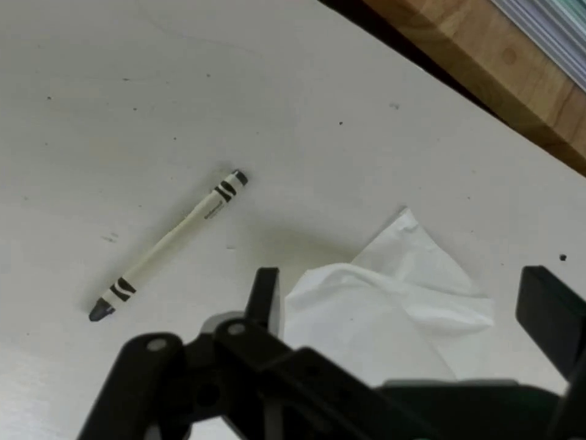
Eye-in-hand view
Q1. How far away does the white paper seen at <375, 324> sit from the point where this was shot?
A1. 23.4 cm

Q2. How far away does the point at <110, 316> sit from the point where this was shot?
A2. 19.3 cm

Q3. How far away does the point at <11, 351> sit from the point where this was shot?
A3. 18.1 cm

